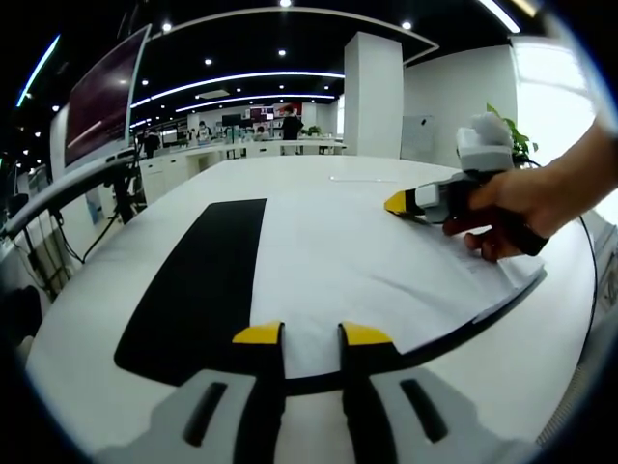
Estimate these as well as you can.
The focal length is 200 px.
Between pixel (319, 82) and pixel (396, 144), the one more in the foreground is pixel (396, 144).
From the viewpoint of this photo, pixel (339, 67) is 3.85 m away.
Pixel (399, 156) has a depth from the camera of 2.80 m.
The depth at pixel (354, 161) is 0.82 m.
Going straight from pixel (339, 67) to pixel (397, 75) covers 2.60 m.
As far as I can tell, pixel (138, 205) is 2.12 m from the camera.
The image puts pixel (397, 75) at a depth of 2.13 m.
